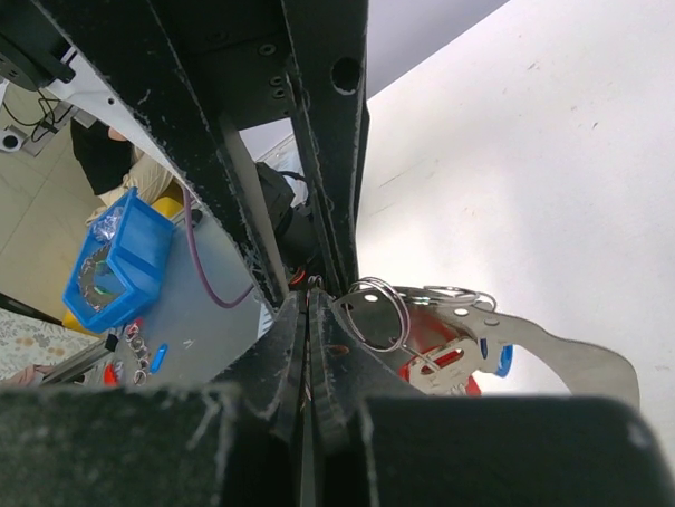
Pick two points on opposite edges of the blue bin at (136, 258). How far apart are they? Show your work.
Real size ≈ 25.7 cm
Edge pixels: (96, 332), (146, 205)
Apparent size = sqrt((146 - 96)^2 + (332 - 205)^2) = 136 px
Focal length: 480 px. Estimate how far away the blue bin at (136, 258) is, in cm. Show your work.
Distance = focal length * real size / apparent size = 480 * 25.7 / 136 = 90.7 cm
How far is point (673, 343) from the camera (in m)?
0.30
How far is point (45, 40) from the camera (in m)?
0.40
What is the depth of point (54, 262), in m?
2.70
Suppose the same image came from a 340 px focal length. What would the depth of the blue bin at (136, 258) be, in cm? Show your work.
Distance = focal length * real size / apparent size = 340 * 25.7 / 136 = 64.2 cm
